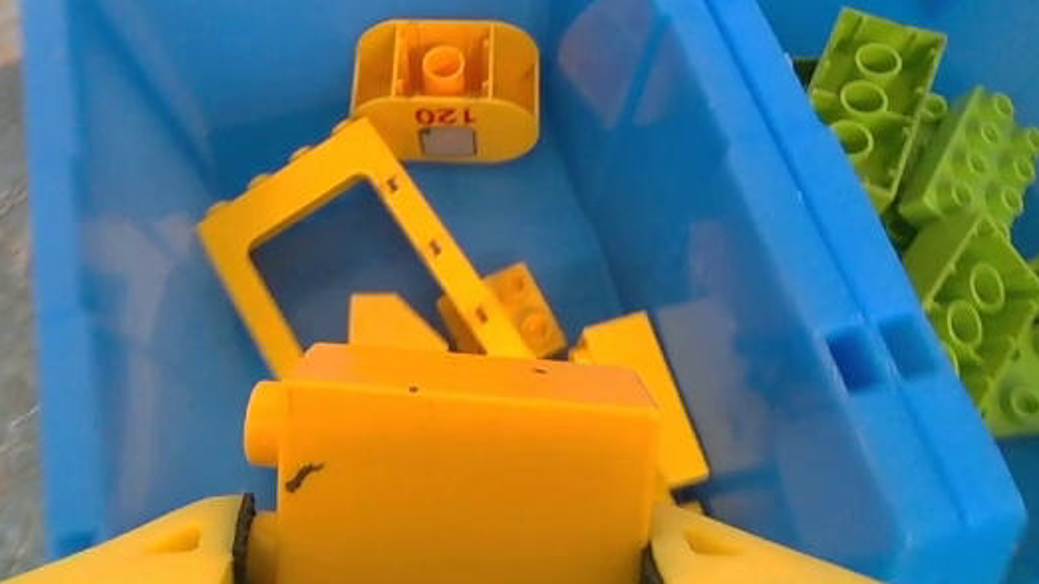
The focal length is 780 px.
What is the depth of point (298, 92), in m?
0.273
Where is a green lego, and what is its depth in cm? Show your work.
Pixel: (982, 294)
Endpoints: (943, 220), (1012, 350)
Size in the image = sqrt((1012 - 943)^2 + (350 - 220)^2) = 147 px
Actual size ≈ 4.1 cm
Distance = focal length * actual size / size in the image = 780 * 4.1 / 147 = 21.8 cm
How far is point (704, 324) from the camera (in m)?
0.193
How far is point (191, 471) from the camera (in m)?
0.178
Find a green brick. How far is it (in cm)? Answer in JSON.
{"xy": [875, 70], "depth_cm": 24.5}
